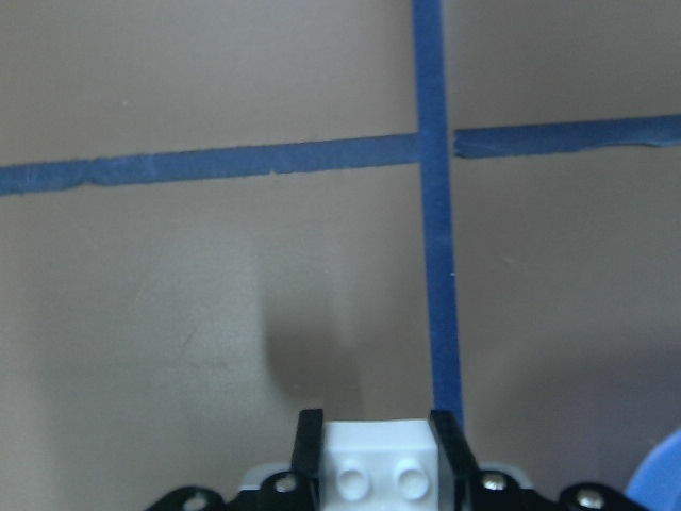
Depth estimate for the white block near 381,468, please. 5.8 in
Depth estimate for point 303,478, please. 4.5 in
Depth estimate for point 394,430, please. 6.1 in
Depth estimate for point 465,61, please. 6.9 in
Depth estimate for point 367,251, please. 7.1 in
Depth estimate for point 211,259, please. 7.2 in
